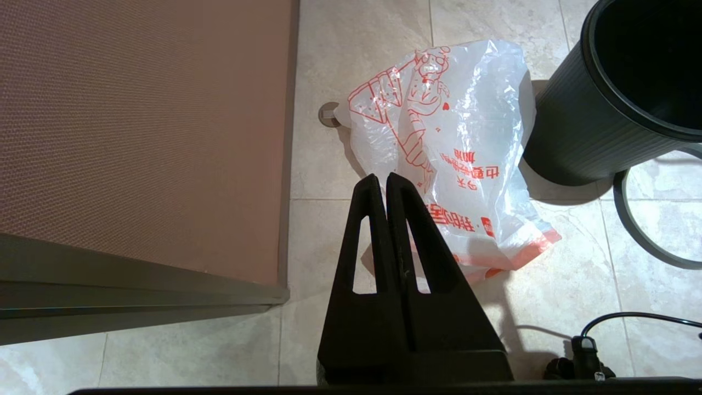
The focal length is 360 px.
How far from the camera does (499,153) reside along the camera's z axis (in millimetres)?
628

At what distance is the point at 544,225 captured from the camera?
619mm

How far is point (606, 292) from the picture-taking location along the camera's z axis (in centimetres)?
65.2

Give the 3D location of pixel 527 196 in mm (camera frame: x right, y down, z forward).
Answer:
(333, -8, 667)

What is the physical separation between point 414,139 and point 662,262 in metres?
0.533

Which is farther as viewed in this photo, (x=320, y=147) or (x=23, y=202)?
(x=320, y=147)

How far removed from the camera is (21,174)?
0.157m

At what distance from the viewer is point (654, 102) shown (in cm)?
63.0

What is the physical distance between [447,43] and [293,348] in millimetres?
737

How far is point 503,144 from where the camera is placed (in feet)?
2.064

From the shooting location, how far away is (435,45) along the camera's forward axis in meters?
0.834

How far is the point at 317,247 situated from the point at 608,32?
0.590 metres

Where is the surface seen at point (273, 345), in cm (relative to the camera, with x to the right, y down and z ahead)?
(-13.3, 25.3, 62.2)

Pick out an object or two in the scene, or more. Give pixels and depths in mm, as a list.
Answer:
- round floor stop (329, 114): 759 mm

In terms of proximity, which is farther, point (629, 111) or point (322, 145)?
point (322, 145)

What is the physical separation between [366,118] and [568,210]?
434 mm

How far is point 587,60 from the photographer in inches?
18.49

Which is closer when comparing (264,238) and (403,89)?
(264,238)
